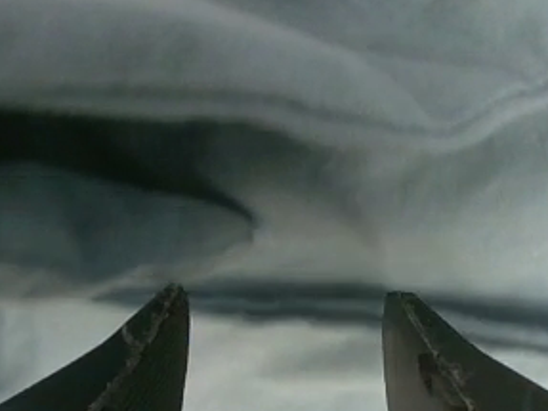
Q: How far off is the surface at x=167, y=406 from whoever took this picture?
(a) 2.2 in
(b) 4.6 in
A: b
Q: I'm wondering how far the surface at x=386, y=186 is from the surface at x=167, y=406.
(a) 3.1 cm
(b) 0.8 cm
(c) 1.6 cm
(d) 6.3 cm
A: d
